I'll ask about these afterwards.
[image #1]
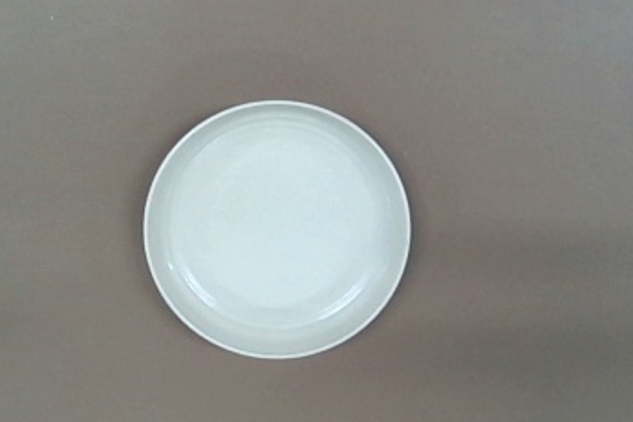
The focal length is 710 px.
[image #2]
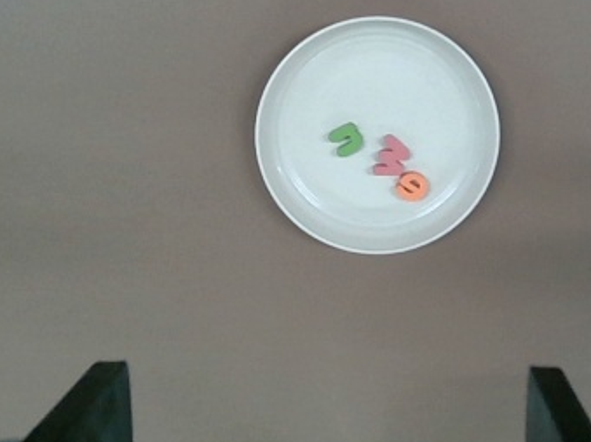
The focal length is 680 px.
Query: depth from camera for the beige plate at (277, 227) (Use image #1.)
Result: 547mm
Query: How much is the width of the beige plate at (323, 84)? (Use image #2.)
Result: 200mm
